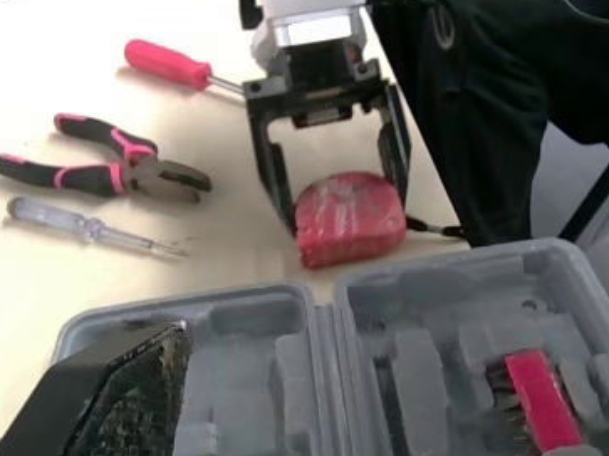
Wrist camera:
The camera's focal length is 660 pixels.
How far is pixel (x=443, y=253) from where the picture was taken?
A. 30.2 centimeters
B. 20.3 centimeters
A

Which is closer: pixel (x=294, y=346), pixel (x=255, y=217)?
A. pixel (x=255, y=217)
B. pixel (x=294, y=346)
B

Work out how far pixel (x=547, y=367) is from the camera's viewpoint.
A. 23.9 centimeters
B. 48.7 centimeters
A

Tell me the distance from the viewpoint to pixel (x=388, y=74).
A. 44.8 centimeters
B. 78.0 centimeters
A

What's the straight distance from pixel (x=255, y=217) over to pixel (x=445, y=347)?
A. 25.4 centimeters
B. 14.3 centimeters
B

Length of the straight line joining pixel (x=547, y=367) and pixel (x=294, y=346)?
A. 10.1 centimeters
B. 4.8 centimeters
A

